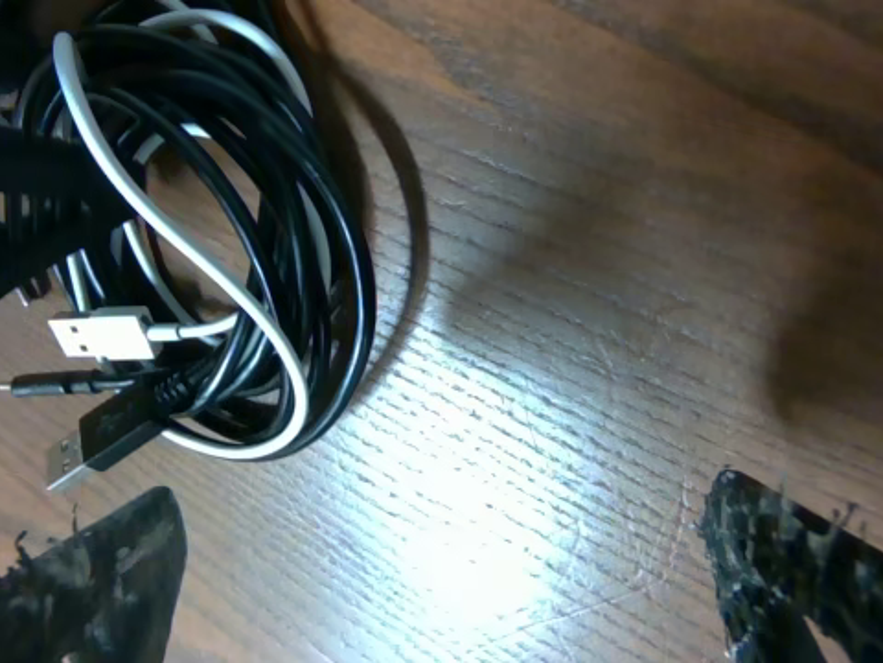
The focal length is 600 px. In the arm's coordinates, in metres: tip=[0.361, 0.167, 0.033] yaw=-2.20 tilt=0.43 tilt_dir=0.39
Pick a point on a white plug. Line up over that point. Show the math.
White plug: pixel (105, 334)
Where the gripper would land: (499, 447)
Offset right in the image ≈ -0.098 m
Offset up in the image ≈ 0.021 m
Image right, in the arm's axes = (cos(yaw), sin(yaw)) = (cos(-2.20), sin(-2.20)) = (-0.589, -0.808)
Image up, in the arm's axes = (-sin(yaw), cos(yaw)) = (0.808, -0.589)
Move = offset right × image right + offset up × image up = -0.098 × (-0.589, -0.808) + 0.021 × (0.808, -0.589) = (0.075, 0.067) m
Target = tip + move = (0.361, 0.167) + (0.075, 0.067) = (0.436, 0.234) m
Distance to move = √(0.075² + 0.067²) = 0.101 m
Lined up before the move (within 0.02 m)? 0.101 ≥ 0.02, so no
